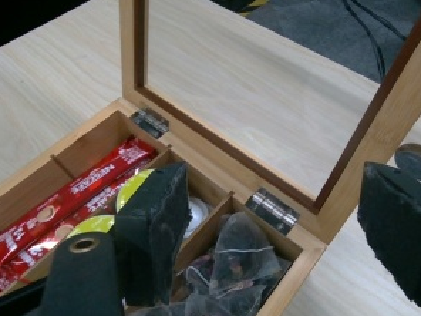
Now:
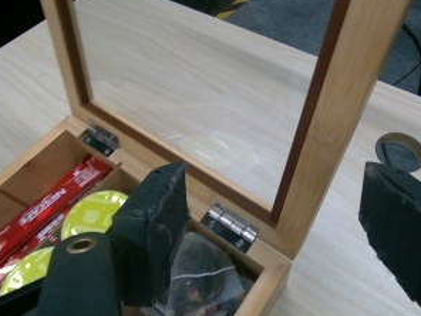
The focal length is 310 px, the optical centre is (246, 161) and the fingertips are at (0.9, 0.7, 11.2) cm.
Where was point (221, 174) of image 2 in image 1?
[266, 162]
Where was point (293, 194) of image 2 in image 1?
[342, 184]
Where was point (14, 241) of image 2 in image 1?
[67, 207]
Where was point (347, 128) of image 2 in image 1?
[405, 130]
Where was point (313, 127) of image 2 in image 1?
[374, 125]
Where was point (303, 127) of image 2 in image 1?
[364, 125]
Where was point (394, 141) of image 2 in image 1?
[410, 151]
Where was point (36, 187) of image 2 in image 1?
[84, 160]
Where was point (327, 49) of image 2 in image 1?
[401, 61]
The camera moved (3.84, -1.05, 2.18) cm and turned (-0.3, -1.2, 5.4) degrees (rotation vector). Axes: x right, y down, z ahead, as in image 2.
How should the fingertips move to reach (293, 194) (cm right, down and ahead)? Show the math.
In image 1: (342, 184)
Lens distortion: small
Corrected for the turn = (342, 184) rotated by (0.3, 1.2, -5.4) degrees = (351, 173)
Parallax in x = 351 − 293 = 58 px
Pixels from centre = 351 − 246 = 105 px
Depth = (focal length × move right − pixels from centre × move ahead) / parallax = (310 × 3.84 − 105 × 2.18) / 58 = (1190.4 − 228.9) / 58 = 961.5 / 58 = 16.6 cm
Right of the camera = (x − centre x) × depth / focal length = (293 − 246) × 16.6 / 310 = 2.5 cm
Down from the camera = (y − centre y) × depth / focal length = (194 − 161) × 16.6 / 310 = 1.8 cm
Offset = (right, down, depth) − fingertips = (2.5, 1.8, 16.6) − (0.9, 0.7, 11.2) = (1.6, 1.1, 5.4) cm
Between the fingers? no
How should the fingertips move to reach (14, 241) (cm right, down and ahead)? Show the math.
In image 1: (67, 207)
Lens distortion: small
Corrected for the turn = (67, 207) rotated by (0.3, 1.2, -5.4) degrees = (81, 221)
Parallax in x = 81 − 14 = 67 px
Pixels from centre = 81 − 246 = -165 px
Depth = (focal length × move right − pixels from centre × move ahead) / parallax = (310 × 3.84 − (-165) × 2.18) / 67 = (1190.4 − (-359.7)) / 67 = 1550.1 / 67 = 23.1 cm
Right of the camera ≈ -17.5 cm
Down from the camera ≈ 6.0 cm
Offset = (right, down, depth) − fingertips = (-17.5, 6.0, 23.1) − (0.9, 0.7, 11.2) = (-18.4, 5.3, 11.9) cm
Between the fingers? no
